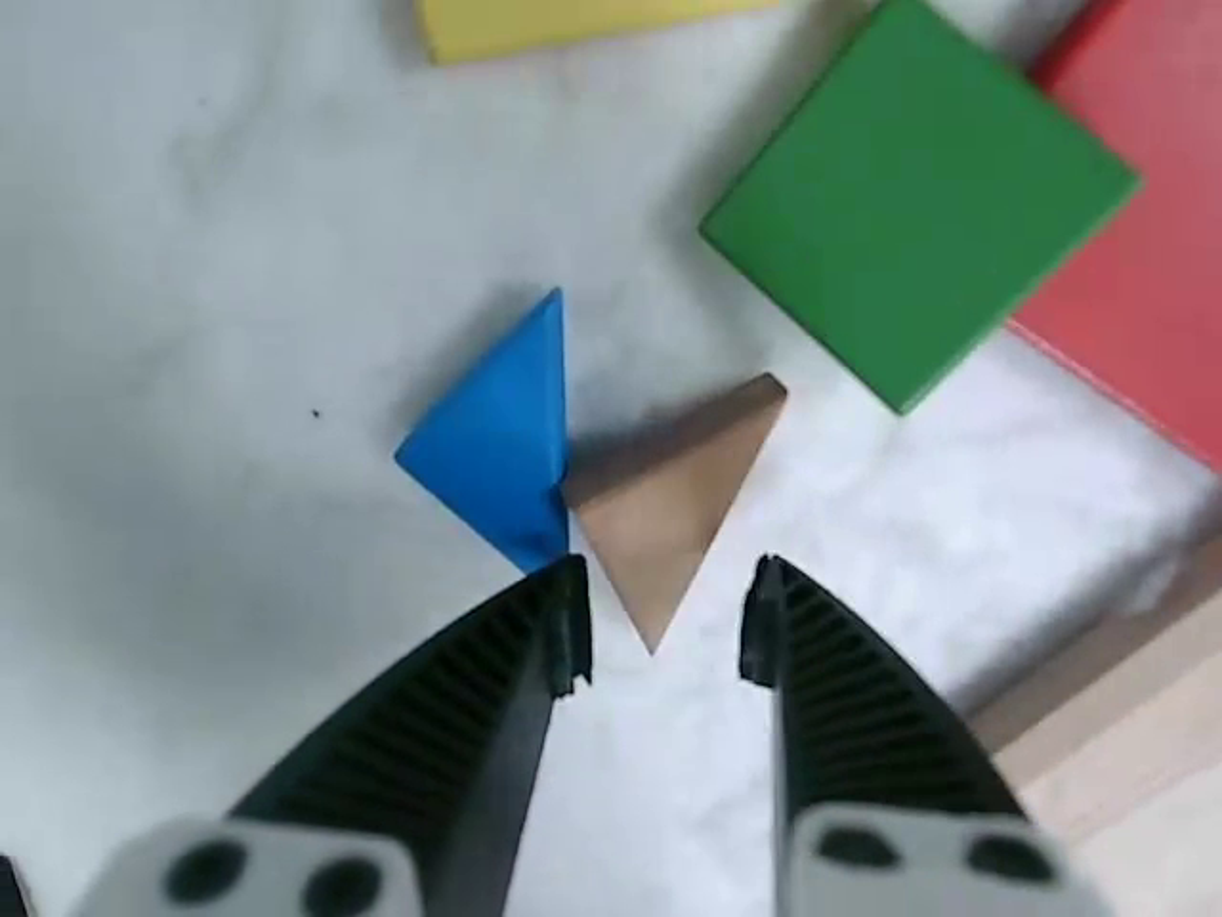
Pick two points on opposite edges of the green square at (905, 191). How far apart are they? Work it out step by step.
Real size ~ 4.0 cm
Opposite edges: (803, 98), (1024, 299)
Size in pixels = sqrt((1024 - 803)**2 + (299 - 98)**2) = 299 px
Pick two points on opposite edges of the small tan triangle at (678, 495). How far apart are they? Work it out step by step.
Real size ~ 2.5 cm
Opposite edges: (594, 451), (724, 520)
Size in pixels = sqrt((724 - 594)**2 + (520 - 451)**2) = 147 px
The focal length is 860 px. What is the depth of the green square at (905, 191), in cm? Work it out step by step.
Depth = focal length * real size / size in pixels = 860 * 4.0 / 299 = 11.5 cm
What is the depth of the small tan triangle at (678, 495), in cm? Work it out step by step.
Depth = focal length * real size / size in pixels = 860 * 2.5 / 147 = 14.6 cm
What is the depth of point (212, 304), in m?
0.137
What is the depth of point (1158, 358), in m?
0.126
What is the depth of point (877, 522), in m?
0.147
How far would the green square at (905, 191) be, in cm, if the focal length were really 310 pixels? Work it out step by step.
Depth = focal length * real size / size in pixels = 310 * 4.0 / 299 = 4.1 cm
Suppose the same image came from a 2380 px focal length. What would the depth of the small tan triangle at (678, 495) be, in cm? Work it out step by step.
Depth = focal length * real size / size in pixels = 2380 * 2.5 / 147 = 40.5 cm
